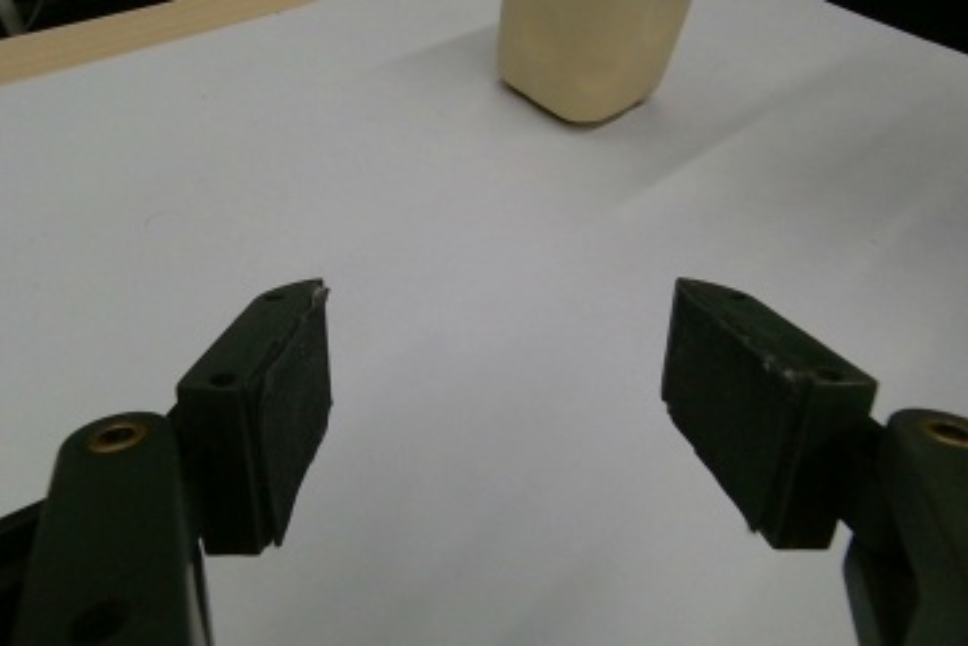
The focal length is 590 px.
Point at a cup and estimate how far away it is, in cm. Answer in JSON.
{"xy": [590, 52], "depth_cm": 30.3}
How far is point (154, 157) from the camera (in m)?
0.30
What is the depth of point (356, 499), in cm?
19.3
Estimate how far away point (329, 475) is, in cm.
19.7
